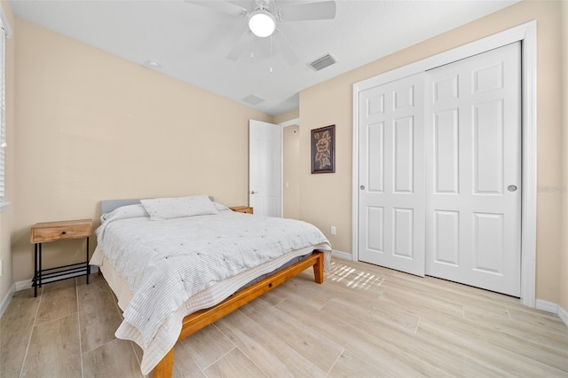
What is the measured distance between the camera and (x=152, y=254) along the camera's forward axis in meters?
1.30

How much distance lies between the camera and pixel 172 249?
135 centimetres

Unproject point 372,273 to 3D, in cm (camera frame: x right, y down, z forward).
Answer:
(104, 100, 252)

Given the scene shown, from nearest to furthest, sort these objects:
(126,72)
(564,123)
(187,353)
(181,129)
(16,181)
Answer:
(187,353)
(564,123)
(16,181)
(126,72)
(181,129)

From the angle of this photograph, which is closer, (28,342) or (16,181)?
(28,342)

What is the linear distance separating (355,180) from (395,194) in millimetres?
534

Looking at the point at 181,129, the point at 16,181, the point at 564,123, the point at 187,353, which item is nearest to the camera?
the point at 187,353

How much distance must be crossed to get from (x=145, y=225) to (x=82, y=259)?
44.3 inches

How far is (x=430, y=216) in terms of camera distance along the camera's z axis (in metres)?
2.40

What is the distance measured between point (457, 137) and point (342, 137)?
1.32m

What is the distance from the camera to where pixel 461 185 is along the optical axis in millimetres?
2221

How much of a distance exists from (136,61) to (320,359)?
378 cm

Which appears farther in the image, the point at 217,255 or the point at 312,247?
the point at 312,247

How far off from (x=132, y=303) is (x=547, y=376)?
223cm

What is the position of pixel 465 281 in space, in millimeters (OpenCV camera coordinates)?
(1867, 954, 2193)

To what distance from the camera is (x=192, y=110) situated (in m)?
3.42

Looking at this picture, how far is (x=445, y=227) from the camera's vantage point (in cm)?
231

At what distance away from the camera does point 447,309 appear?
5.86 feet

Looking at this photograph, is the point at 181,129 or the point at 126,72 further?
the point at 181,129

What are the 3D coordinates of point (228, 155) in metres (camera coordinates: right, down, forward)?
(-1.02, -0.61, 3.92)

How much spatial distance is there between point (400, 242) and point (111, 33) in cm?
402

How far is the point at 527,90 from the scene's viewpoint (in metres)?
1.84

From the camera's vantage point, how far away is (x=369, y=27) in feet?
7.13
